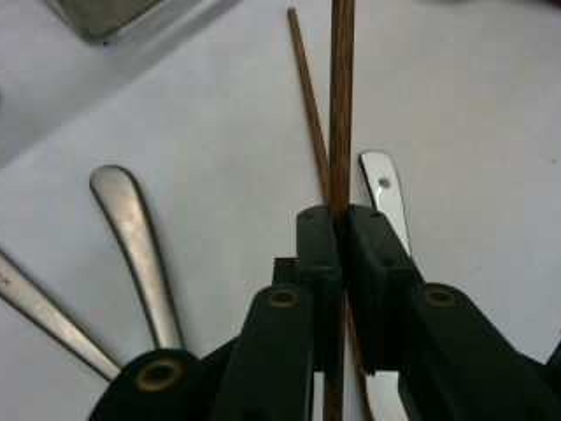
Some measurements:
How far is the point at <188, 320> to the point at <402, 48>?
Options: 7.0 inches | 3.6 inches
7.0 inches
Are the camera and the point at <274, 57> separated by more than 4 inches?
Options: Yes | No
Yes
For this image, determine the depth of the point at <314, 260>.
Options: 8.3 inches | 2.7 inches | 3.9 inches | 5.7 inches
2.7 inches
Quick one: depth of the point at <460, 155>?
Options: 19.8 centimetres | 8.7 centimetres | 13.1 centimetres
19.8 centimetres
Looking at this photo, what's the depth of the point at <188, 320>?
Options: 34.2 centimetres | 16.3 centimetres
16.3 centimetres
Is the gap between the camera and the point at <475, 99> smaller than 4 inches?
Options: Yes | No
No
